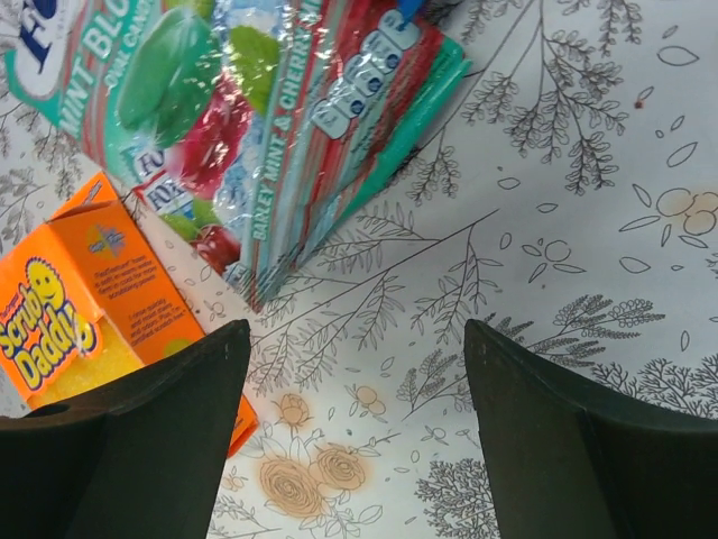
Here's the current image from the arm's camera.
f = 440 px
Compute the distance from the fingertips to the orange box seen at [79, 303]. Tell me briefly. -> Approximately 13.0 cm.
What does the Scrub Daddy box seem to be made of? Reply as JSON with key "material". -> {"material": "cardboard"}
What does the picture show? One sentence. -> Two dark gripper fingers reach over a white surface with a leafy botanical print, where a shiny candy bag and an orange Scrub Daddy box lie.
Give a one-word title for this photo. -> Packages
